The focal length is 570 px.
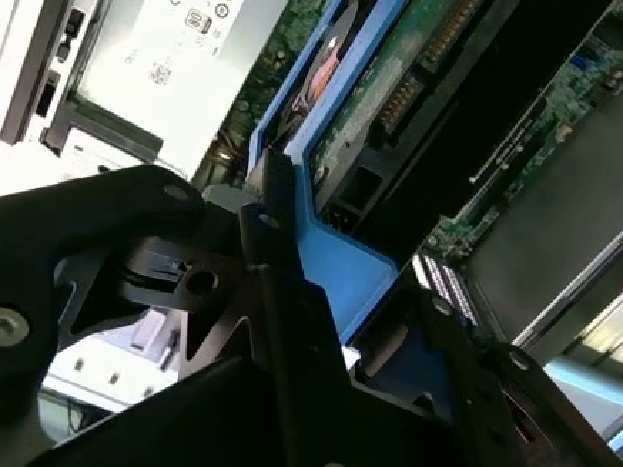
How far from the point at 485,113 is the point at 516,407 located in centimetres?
6.2

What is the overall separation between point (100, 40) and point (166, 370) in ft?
1.181

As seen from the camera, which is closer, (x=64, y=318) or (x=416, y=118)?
(x=64, y=318)

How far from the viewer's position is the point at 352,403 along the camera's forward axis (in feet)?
0.255

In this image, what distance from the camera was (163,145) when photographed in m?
0.313

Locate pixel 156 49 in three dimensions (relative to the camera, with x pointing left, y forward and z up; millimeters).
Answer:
(80, 288, 94)

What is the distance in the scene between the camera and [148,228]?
0.318 ft

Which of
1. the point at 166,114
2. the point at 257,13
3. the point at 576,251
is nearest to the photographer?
the point at 257,13

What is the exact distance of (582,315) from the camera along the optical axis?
1.169 ft

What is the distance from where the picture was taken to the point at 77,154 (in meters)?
0.300

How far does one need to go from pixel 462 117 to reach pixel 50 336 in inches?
3.71

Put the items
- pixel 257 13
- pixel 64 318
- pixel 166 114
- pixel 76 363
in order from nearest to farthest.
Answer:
1. pixel 64 318
2. pixel 257 13
3. pixel 166 114
4. pixel 76 363

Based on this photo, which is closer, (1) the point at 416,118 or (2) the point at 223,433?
(2) the point at 223,433

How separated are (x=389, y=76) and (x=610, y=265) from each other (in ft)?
0.884

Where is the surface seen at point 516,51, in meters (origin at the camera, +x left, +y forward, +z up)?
(-0.042, 0.119, 0.037)

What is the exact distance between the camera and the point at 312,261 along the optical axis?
12.7 cm

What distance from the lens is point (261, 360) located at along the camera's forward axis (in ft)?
0.267

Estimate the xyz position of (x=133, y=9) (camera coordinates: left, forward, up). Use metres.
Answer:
(0.088, 0.278, 0.111)

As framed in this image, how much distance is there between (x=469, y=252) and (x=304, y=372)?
18.08 inches

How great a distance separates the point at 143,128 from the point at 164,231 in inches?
8.87

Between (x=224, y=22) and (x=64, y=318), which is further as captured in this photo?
(x=224, y=22)

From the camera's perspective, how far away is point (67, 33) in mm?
273

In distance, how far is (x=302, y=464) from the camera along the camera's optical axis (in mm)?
64
